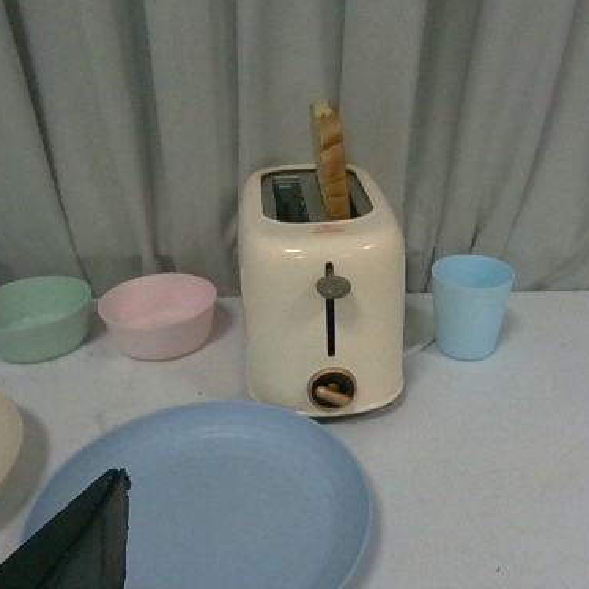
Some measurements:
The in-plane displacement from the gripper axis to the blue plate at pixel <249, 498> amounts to 51 millimetres left and 259 millimetres down.
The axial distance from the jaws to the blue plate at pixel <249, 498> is 254 millimetres.
